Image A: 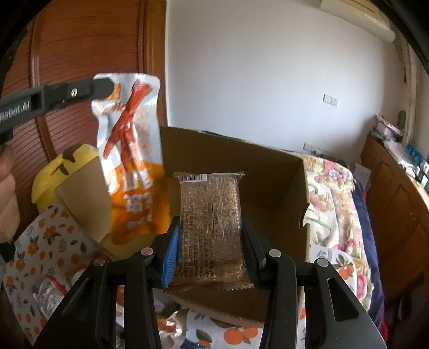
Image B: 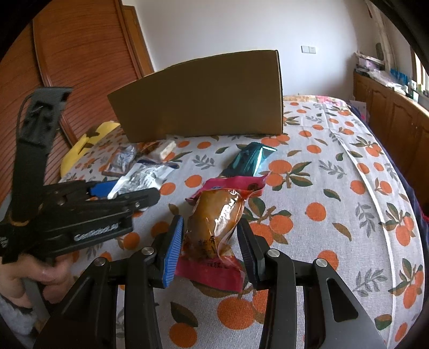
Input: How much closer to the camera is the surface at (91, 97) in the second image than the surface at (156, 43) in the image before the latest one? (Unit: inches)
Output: 27.2 inches
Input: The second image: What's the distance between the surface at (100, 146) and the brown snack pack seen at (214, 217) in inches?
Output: Around 16.9 inches
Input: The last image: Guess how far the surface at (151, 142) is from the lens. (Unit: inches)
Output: Around 11.7 inches
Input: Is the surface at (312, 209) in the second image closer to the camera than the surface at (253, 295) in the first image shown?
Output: Yes
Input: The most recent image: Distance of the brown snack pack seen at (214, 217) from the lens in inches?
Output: Around 4.3 inches
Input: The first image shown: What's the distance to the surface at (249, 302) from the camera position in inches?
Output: Around 6.6 inches
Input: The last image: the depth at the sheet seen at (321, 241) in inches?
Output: Around 4.0 inches
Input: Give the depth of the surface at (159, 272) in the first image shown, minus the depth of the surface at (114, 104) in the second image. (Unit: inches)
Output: -7.5 inches
